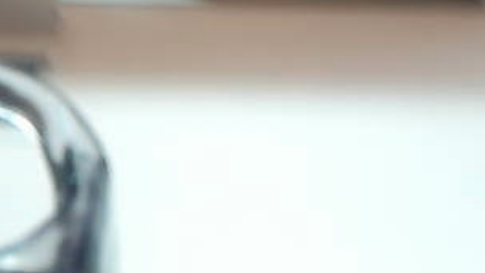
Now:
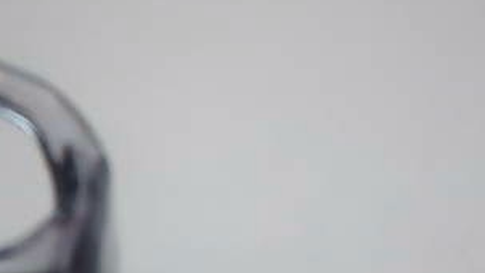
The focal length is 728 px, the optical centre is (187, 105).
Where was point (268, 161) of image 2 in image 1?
out of view
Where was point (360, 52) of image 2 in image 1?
out of view
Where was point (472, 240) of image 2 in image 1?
out of view
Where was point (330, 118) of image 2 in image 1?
out of view
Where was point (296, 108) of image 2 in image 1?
out of view
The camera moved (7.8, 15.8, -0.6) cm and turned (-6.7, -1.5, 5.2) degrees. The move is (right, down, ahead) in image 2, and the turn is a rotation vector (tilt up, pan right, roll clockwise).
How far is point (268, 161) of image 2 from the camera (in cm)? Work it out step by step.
In image 1: out of view, so can't triangulate
Estimated depth ≈ 24.8 cm
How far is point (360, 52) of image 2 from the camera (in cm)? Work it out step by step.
In image 1: out of view, so can't triangulate
Estimated depth ≈ 27.9 cm
